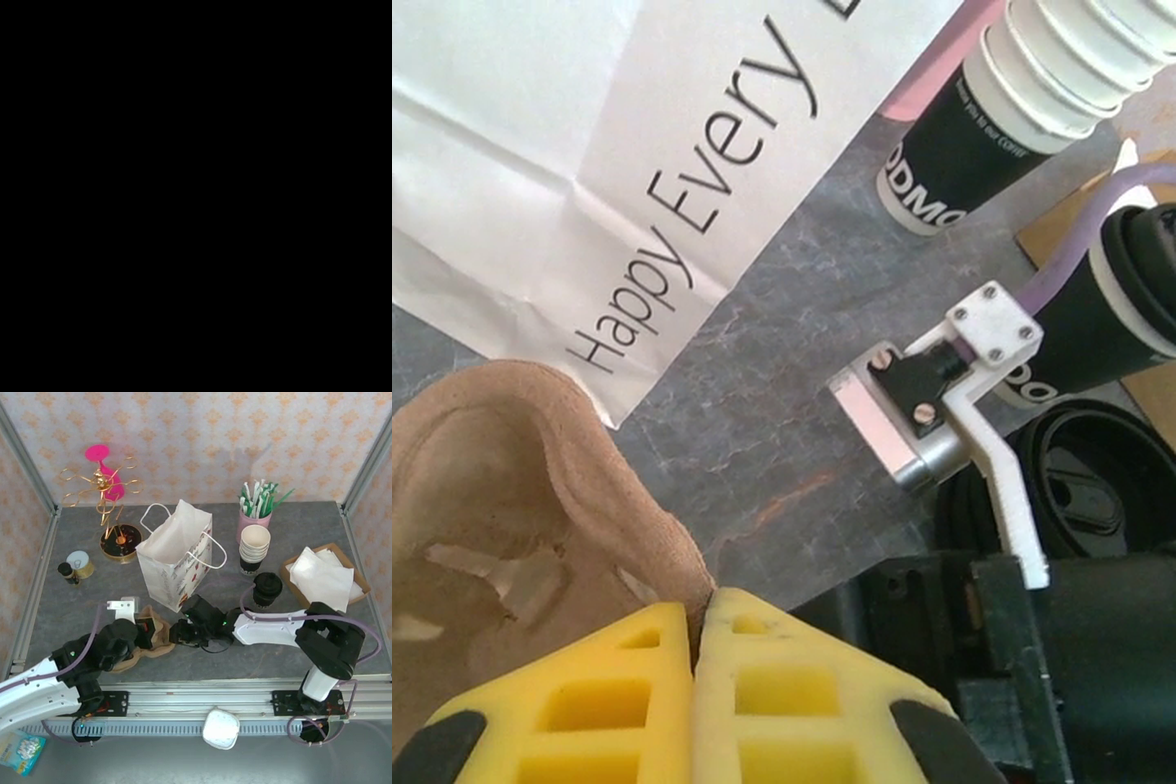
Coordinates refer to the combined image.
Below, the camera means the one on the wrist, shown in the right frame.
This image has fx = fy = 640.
[INFO] fingertip-to-lid at <1171, 270> lateral offset: Right by 22 cm.
[INFO] the lid at <1171, 270> along-axis offset from the gripper tips: 24 cm.
